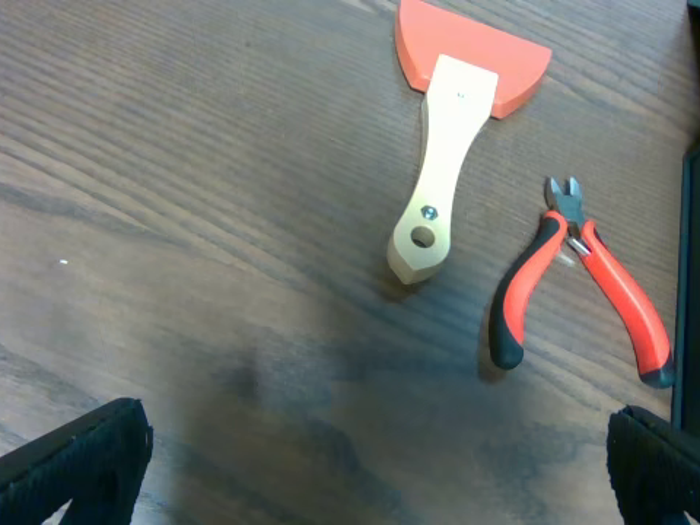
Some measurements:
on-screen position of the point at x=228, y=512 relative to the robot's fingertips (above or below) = below
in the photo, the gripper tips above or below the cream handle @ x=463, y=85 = below
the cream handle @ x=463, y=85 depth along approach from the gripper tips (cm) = 18.7
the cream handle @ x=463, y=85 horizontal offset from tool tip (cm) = 4.2 right
